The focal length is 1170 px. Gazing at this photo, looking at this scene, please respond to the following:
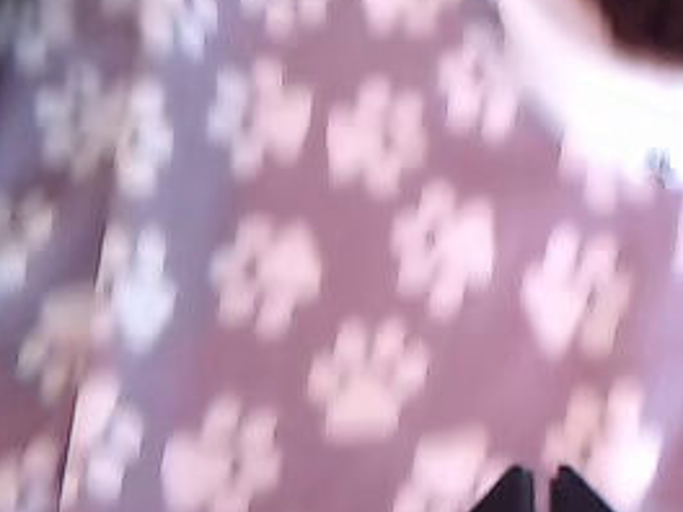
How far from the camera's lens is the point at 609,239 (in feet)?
1.070

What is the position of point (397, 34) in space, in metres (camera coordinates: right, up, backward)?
(0.017, 0.068, -0.363)

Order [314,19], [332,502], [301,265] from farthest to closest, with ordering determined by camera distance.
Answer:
[314,19] → [301,265] → [332,502]

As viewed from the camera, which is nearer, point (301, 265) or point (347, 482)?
point (347, 482)

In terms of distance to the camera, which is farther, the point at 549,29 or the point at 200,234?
the point at 200,234

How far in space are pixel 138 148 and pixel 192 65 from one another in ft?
0.108

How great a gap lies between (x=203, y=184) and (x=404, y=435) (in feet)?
0.320

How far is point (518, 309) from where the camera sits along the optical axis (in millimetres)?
326

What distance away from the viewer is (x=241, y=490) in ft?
1.078

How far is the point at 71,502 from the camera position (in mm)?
321

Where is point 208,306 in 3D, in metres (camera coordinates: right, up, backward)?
(-0.038, -0.015, -0.348)

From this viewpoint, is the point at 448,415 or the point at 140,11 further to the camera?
the point at 140,11

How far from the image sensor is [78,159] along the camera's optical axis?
37.3 centimetres

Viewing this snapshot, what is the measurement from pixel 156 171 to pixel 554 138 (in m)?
0.115

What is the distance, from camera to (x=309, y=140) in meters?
0.359

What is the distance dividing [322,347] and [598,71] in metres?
0.113

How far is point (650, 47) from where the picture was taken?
0.293 metres

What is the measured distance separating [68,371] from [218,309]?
45 millimetres

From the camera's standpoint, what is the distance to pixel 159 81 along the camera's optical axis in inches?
13.89

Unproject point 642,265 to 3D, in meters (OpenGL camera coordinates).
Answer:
(0.084, -0.003, -0.321)

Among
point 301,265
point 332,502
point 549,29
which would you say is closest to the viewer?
point 549,29

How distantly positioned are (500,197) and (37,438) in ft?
0.480

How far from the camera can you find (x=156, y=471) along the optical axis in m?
0.332
